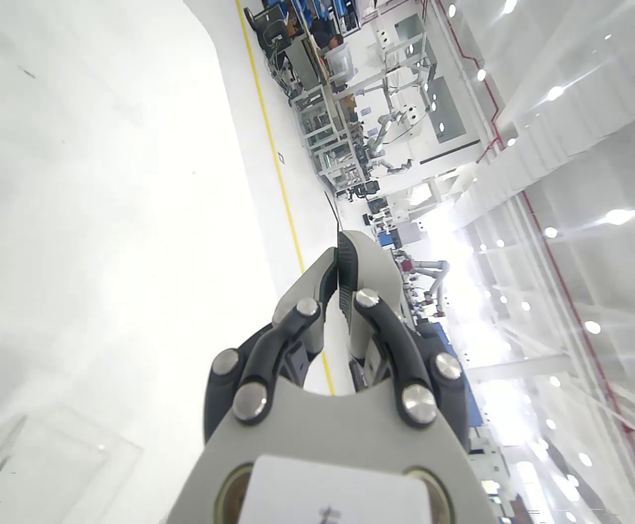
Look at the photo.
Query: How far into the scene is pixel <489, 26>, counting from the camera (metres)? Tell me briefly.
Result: Somewhere near 4.28 metres.
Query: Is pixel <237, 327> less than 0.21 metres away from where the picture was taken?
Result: no
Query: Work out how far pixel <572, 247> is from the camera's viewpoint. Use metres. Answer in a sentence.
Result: The depth is 3.94 metres.
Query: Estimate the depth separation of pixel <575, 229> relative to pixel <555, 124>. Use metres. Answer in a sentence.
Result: Depth difference is 0.55 metres.
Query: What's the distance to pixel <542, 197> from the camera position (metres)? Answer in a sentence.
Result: It's about 4.23 metres away.
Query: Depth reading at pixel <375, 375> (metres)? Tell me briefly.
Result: Close to 0.08 metres.
